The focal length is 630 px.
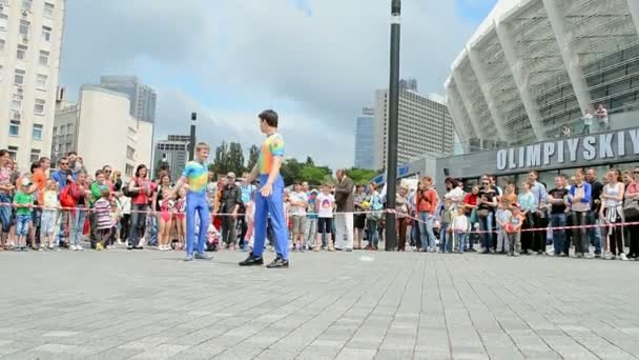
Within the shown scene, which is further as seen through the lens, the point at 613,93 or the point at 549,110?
the point at 549,110

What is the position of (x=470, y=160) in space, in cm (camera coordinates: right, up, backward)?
(927, 120, -3856)

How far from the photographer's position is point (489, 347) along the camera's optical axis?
3443 millimetres

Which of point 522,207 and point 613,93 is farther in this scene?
point 613,93

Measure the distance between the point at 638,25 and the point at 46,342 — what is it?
37.7 meters

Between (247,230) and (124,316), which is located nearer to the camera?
(124,316)

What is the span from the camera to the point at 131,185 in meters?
14.5

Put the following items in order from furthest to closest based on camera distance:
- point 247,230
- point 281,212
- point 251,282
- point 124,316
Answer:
point 247,230
point 281,212
point 251,282
point 124,316

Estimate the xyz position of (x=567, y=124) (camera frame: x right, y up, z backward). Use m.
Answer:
(12.93, 2.88, -32.78)

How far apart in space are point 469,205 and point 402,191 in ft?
7.43

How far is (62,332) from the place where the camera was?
3607 millimetres

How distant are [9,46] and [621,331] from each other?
78.4 m

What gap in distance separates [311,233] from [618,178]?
7.49m

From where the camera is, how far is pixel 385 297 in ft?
18.5

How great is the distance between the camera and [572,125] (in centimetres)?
3188

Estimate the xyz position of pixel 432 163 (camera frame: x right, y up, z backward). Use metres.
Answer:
(8.11, 1.17, -45.03)

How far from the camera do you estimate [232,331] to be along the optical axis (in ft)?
12.4

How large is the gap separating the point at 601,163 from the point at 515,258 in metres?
19.2

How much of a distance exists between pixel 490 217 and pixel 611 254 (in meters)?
2.96

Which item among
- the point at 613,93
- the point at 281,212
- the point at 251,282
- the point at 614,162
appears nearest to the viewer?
the point at 251,282

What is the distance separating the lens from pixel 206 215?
10016 millimetres

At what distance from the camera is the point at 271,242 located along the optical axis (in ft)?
53.1

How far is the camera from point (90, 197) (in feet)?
45.4
